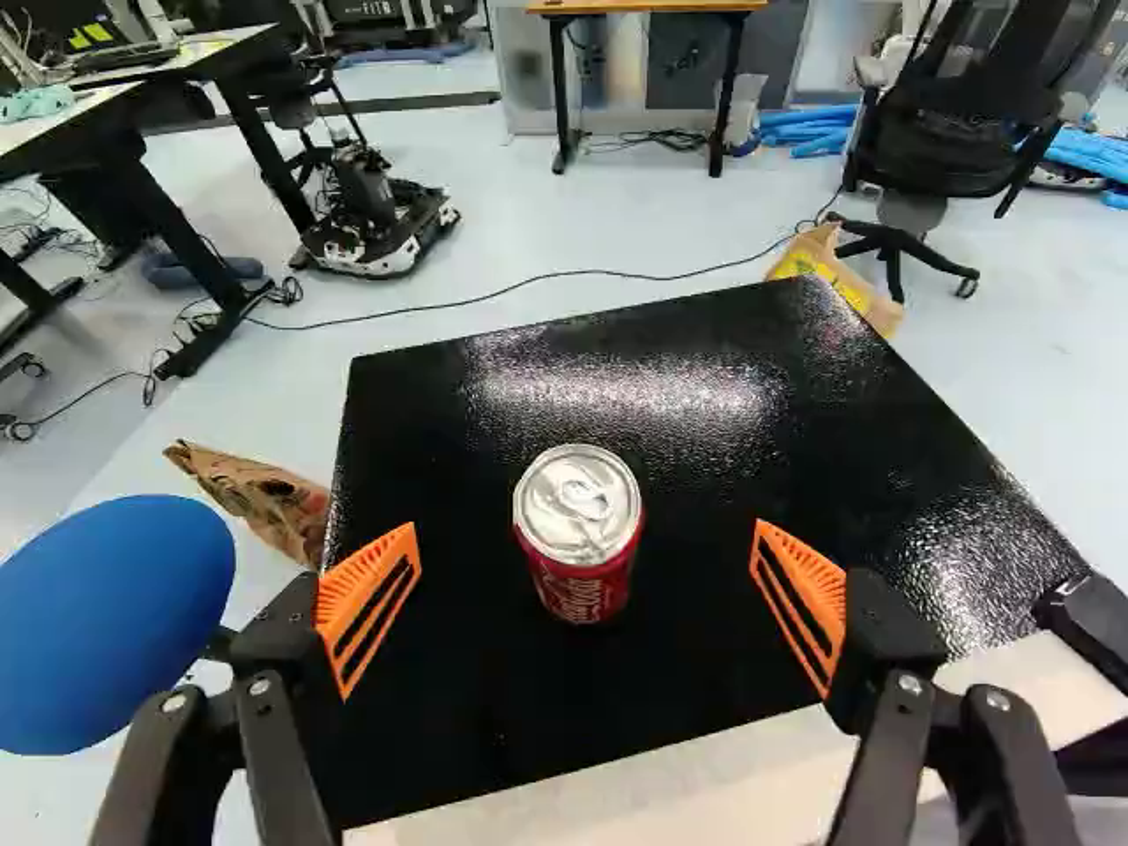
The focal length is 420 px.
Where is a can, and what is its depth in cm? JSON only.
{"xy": [582, 538], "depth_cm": 17.1}
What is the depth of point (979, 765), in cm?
9.7
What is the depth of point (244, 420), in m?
1.433
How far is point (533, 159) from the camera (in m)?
2.543
